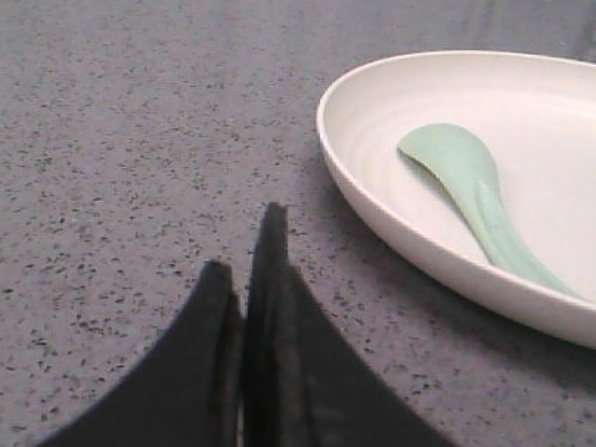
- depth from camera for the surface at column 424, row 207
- 30.1 cm
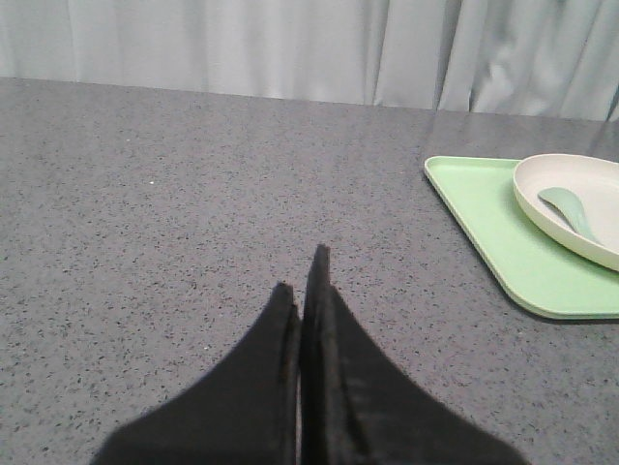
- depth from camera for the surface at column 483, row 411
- 29.8 cm
